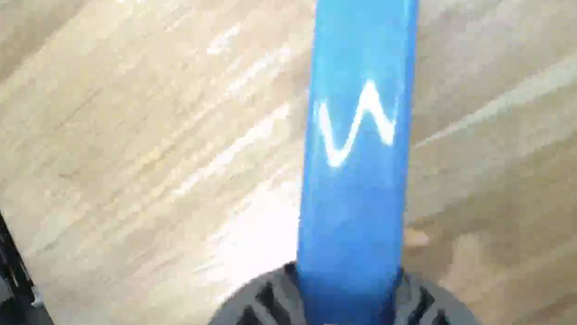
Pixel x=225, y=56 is 0.00 meters above the table.
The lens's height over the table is 0.13 meters.
